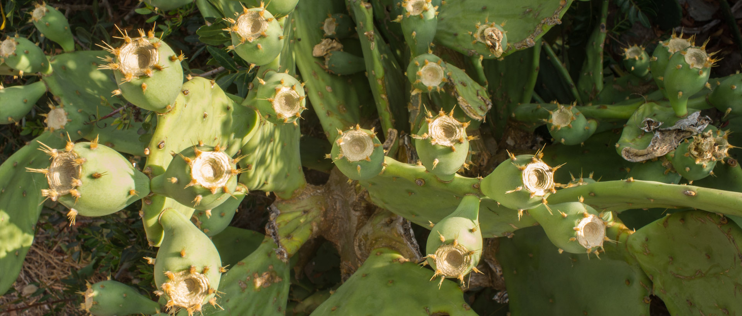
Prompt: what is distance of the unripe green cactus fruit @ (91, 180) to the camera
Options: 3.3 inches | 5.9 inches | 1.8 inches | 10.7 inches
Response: 10.7 inches

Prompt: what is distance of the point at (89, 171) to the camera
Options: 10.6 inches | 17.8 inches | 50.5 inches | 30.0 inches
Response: 10.6 inches

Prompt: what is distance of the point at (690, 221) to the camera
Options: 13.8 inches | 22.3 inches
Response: 13.8 inches

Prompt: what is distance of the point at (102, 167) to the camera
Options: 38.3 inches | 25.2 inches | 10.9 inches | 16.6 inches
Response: 10.9 inches

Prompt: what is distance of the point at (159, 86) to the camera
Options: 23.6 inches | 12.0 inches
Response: 12.0 inches

